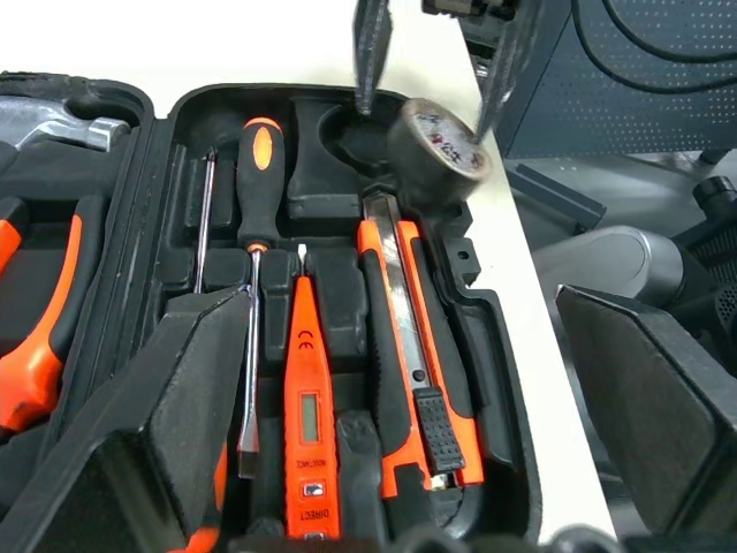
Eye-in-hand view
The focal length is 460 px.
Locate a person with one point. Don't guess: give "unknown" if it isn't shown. unknown
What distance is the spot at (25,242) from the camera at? The distance from the camera to the spot at (25,242) is 194 mm.
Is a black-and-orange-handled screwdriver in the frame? Yep.
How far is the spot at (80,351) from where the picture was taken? The estimated depth of the spot at (80,351) from the camera is 155 mm.
